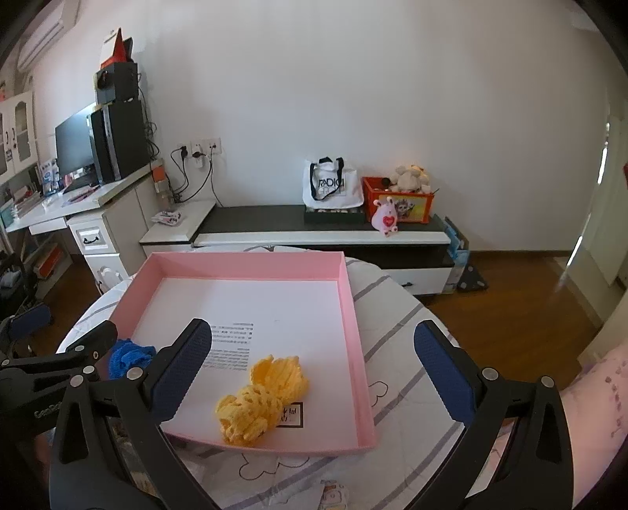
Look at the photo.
checking depth order, the low cabinet seen at (x=314, y=232) or the box seen at (x=243, y=261) nearer the camera? Format: JSON
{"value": "box"}
What's the camera's distance to pixel (x=341, y=140)? (Unit: centimetres) Format: JSON
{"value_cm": 111.9}
camera to pixel (x=332, y=68) distance pls
(Unit: centimetres) Format: JSON
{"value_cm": 90.3}
Which of pixel (x=208, y=164) or pixel (x=204, y=346) is the shorter distance from the camera? Format: JSON
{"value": "pixel (x=204, y=346)"}
distance camera pixel (x=366, y=233)
(Unit: centimetres) Format: JSON
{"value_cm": 105.3}
What is the distance between the camera and pixel (x=480, y=79)? (Unit: centimetres) Format: JSON
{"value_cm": 85.3}
Estimate the distance that separates the box seen at (x=243, y=261) and the low cabinet seen at (x=314, y=232). (Unit: centimetres) Format: JSON
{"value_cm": 75.2}
